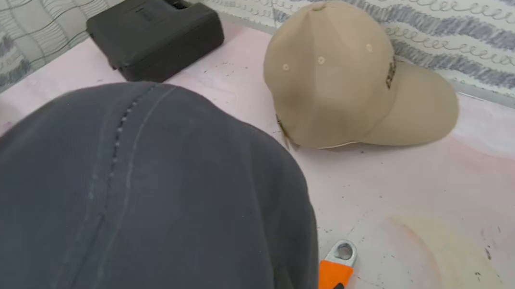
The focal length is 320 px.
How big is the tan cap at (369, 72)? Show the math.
Real size ≈ 23.6 cm
Edges: (264, 76), (429, 70)
Apparent size = √((429 − 264)² + (76 − 70)²) = 165 px
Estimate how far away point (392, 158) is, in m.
0.38
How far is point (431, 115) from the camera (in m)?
0.41
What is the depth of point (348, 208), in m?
0.35
